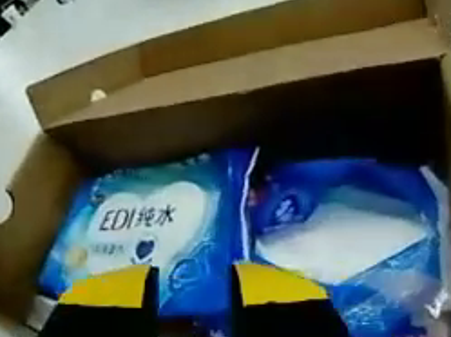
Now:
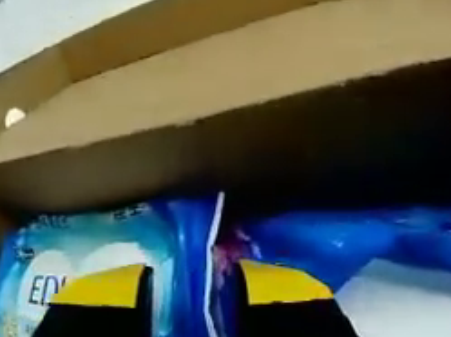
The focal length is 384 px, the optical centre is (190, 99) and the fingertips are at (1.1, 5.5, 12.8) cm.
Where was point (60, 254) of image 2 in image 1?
[129, 194]
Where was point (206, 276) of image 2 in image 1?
[242, 199]
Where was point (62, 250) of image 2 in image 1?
[131, 192]
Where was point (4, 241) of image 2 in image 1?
[81, 187]
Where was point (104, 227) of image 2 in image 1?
[169, 172]
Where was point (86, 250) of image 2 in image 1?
[153, 189]
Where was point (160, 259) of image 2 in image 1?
[210, 190]
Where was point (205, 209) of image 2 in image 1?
[246, 157]
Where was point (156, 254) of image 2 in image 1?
[207, 188]
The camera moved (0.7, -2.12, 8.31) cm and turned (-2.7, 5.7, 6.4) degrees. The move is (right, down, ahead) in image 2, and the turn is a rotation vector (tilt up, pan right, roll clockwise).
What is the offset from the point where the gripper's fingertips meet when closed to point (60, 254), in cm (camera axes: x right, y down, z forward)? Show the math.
Match in image 1: (129, 194)
Lens distortion: too large to triangulate
Estimated depth ~ 18.3 cm
Right of the camera ~ -6.9 cm
Down from the camera ~ 8.2 cm
From the fingertips = (right, down, depth) - fingertips = (-6.9, 8.2, 18.3) - (1.1, 5.5, 12.8) = (-8.0, 2.7, 5.5) cm
Would closing now pinch that exact spot? no
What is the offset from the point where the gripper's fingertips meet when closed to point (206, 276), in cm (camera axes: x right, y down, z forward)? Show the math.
Match in image 1: (242, 199)
Lens distortion: too large to triangulate
Estimated depth ~ 11.8 cm
Right of the camera ~ 0.5 cm
Down from the camera ~ 5.9 cm
From the fingertips = (right, down, depth) - fingertips = (0.5, 5.9, 11.8) - (1.1, 5.5, 12.8) = (-0.6, 0.4, -1.0) cm
Would closing now pinch that exact spot? yes
